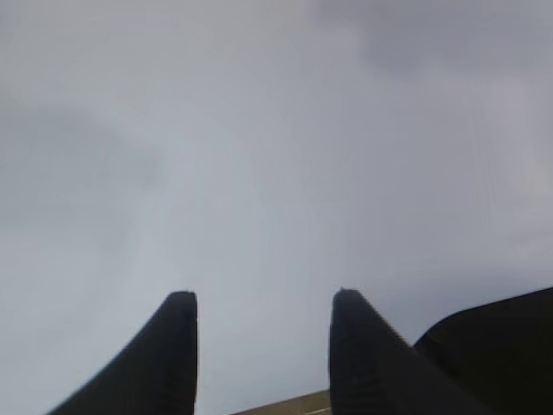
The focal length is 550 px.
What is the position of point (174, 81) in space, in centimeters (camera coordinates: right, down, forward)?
(-5.7, -7.0, 30.1)

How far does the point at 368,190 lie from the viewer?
0.997ft

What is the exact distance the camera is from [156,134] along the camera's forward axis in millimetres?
305

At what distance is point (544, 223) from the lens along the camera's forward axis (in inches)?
11.90

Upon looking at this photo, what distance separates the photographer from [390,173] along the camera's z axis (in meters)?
0.30

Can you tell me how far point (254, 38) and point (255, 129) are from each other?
50 mm

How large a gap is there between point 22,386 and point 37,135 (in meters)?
0.15

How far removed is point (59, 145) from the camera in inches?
12.14

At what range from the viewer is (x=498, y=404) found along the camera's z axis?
307 mm

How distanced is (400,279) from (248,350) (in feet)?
0.31

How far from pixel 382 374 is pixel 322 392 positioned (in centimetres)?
24.7

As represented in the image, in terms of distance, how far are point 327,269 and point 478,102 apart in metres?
0.12

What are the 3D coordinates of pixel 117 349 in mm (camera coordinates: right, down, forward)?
(-93, 83, 323)

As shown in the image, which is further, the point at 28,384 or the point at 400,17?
the point at 28,384

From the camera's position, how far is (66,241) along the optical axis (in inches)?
12.42

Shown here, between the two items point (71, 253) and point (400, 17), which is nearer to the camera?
point (400, 17)

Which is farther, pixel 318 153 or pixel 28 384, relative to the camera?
pixel 28 384

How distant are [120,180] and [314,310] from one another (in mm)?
133

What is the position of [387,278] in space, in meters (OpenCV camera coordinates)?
(0.061, 0.039, 0.310)

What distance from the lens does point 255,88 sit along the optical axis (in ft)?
0.98

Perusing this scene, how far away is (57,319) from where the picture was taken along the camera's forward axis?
0.32 metres
